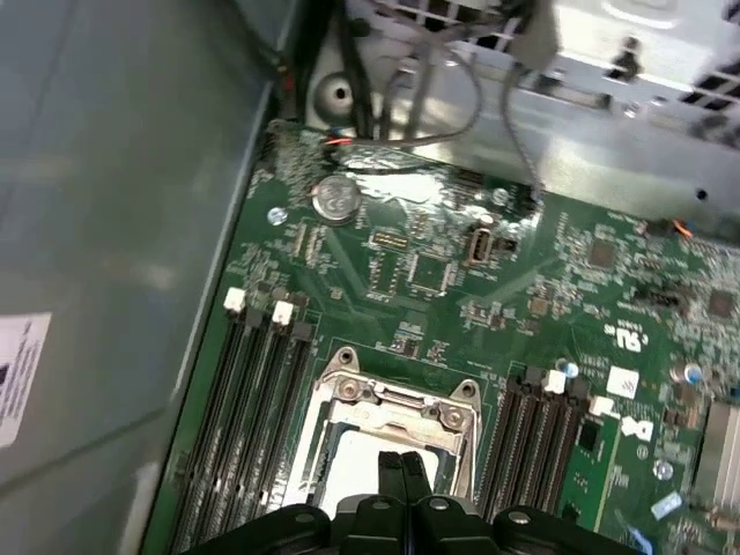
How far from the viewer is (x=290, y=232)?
205 millimetres

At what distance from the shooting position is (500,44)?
213mm

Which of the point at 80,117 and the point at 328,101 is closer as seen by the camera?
the point at 80,117

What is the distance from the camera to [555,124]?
224 millimetres

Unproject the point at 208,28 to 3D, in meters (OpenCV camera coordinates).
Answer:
(-0.049, -0.079, 0.139)

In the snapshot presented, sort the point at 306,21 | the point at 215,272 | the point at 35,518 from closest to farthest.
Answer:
the point at 35,518 < the point at 215,272 < the point at 306,21

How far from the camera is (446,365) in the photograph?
0.202 meters

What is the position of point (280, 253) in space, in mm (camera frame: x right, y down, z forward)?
(-39, -13, 204)

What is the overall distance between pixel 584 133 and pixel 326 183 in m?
0.131

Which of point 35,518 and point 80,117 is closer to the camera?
point 80,117

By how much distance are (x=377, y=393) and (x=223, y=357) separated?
0.220ft

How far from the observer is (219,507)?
195 millimetres

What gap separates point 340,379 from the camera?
0.196 metres

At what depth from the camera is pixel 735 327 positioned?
0.206 m

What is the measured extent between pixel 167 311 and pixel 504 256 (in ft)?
0.466

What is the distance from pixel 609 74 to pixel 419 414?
14.1 cm

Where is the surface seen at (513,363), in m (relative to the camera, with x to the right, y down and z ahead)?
(0.064, 0.035, 0.203)

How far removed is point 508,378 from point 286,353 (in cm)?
9.8

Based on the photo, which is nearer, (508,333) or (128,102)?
(128,102)

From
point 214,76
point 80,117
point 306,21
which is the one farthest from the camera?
point 306,21

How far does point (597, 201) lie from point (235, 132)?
0.171m

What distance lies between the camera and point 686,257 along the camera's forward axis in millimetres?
208

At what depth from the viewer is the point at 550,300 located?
20.5 centimetres
